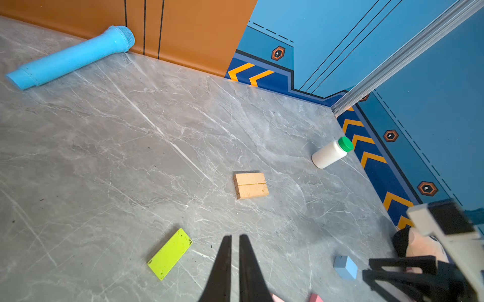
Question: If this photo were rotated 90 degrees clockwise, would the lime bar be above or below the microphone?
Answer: Below

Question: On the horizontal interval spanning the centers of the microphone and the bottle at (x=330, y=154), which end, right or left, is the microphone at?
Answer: Left

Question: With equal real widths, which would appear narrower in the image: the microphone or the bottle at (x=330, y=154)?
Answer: The bottle

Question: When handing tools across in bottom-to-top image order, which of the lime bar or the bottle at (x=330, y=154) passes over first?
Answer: The lime bar

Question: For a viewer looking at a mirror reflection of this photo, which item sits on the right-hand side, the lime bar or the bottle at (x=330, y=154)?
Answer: The lime bar

